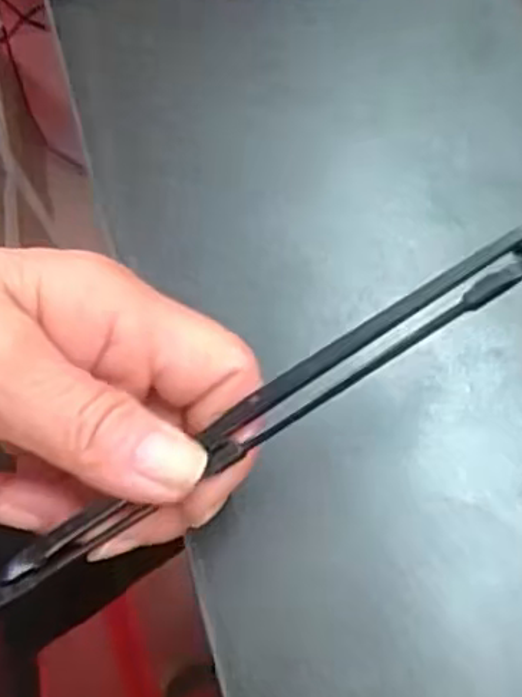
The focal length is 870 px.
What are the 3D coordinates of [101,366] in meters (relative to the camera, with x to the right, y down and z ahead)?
(-0.040, 0.005, 0.217)

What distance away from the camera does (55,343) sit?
0.212 meters

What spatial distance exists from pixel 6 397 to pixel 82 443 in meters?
0.021

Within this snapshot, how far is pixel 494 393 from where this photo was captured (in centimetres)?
27.4

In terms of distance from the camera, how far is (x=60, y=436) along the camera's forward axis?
0.206 metres

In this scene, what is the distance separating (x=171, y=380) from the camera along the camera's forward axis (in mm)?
223

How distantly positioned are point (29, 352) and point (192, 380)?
4.2 centimetres

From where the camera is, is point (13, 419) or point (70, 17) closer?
point (13, 419)

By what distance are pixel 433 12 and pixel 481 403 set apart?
6.11 inches

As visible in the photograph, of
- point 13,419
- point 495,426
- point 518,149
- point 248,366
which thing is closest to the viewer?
point 13,419

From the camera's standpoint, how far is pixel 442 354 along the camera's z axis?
0.277 metres

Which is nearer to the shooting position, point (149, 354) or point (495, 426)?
point (149, 354)

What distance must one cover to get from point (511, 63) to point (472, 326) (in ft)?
0.356

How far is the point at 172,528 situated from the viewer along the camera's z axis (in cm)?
22.8

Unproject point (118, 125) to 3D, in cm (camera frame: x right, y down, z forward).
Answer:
(-5.8, -9.1, 36.4)

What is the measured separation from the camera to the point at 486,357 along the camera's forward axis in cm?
27.8

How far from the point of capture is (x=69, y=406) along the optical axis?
205 mm

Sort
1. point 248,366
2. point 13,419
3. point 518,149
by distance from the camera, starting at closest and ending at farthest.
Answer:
point 13,419 → point 248,366 → point 518,149

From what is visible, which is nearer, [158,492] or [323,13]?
[158,492]

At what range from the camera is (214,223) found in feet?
1.269

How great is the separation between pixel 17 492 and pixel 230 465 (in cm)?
5.8

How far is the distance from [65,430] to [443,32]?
21.8 centimetres

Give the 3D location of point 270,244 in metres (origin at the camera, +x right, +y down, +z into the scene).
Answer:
(0.004, -0.045, 0.385)
